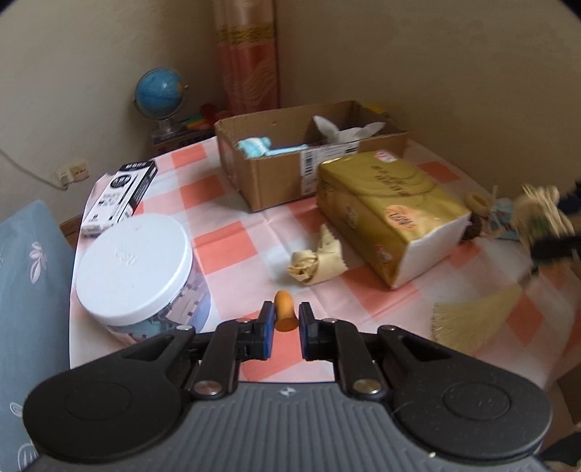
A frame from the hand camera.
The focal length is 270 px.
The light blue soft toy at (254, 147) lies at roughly 32.2 cm from the camera.
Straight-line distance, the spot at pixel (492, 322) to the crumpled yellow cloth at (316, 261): 18.3 cm.
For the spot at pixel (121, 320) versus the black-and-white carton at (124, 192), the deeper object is the black-and-white carton at (124, 192).
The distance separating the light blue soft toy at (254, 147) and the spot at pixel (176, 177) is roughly 14.3 cm.
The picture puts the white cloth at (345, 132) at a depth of 37.5 cm.
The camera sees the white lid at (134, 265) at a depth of 17.4 cm.
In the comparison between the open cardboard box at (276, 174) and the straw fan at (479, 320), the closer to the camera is the straw fan.
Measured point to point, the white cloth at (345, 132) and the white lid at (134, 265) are 33.5 cm apart.
